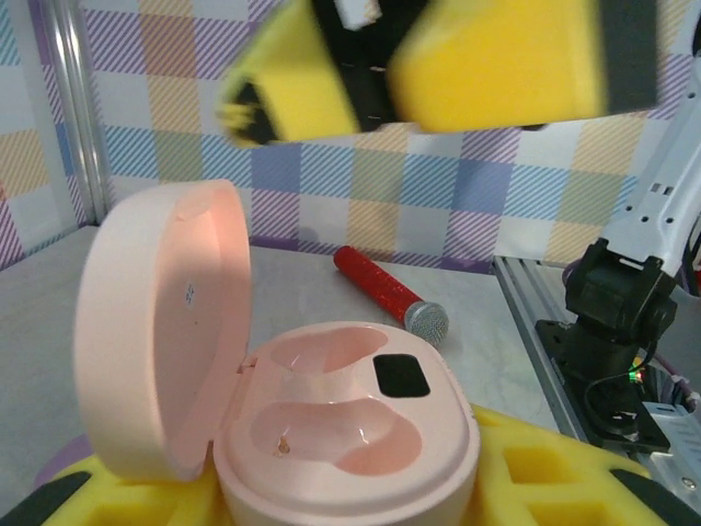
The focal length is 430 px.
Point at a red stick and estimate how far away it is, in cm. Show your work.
Pixel: (383, 289)
Edge pixels: (381, 308), (399, 280)
Span in pixels = sqrt((399 - 381)^2 + (308 - 280)^2) = 33 px
True span ≈ 4.3 cm
Distance from the camera = focal length * true span / span in pixels = 430 * 4.3 / 33 = 56.0 cm
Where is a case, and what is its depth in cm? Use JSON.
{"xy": [345, 421], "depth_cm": 6.3}
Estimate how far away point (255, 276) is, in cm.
63.1
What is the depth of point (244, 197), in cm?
77.9
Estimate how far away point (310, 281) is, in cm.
63.3
